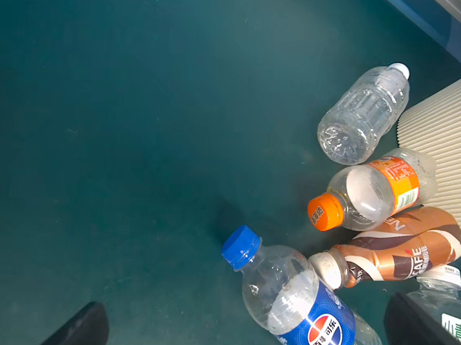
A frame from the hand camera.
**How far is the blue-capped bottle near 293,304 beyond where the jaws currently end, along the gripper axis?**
2.7 inches.

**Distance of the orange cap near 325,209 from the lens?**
About 9.7 inches.

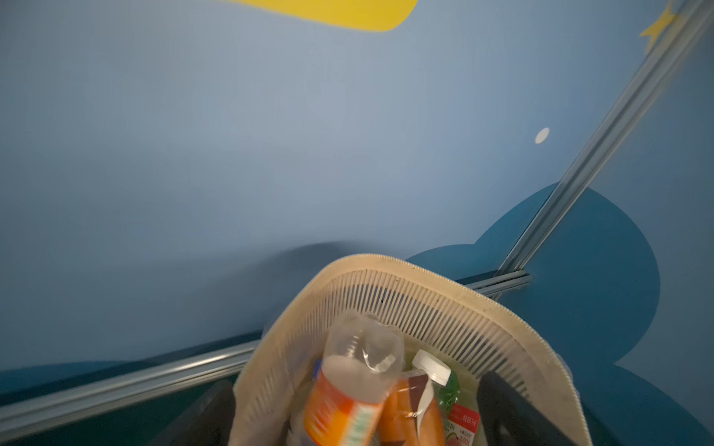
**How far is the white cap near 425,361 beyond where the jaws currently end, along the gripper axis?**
5.5 inches.

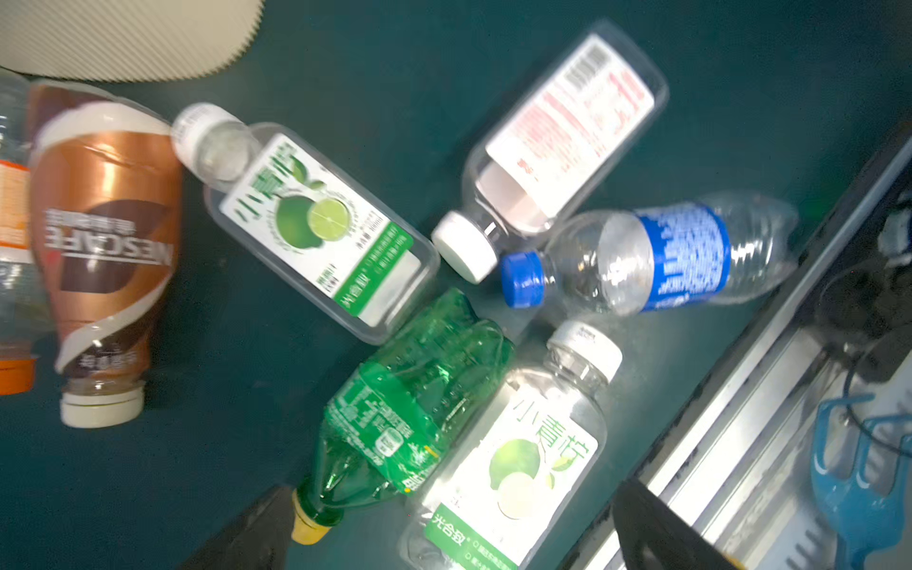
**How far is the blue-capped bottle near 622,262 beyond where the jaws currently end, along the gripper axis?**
3.9 inches.

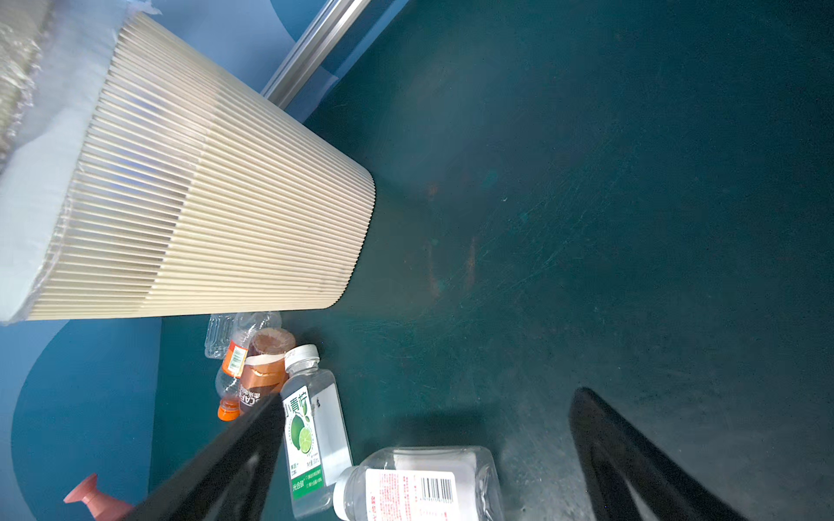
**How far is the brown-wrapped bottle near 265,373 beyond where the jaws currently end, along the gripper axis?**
7.7 inches.

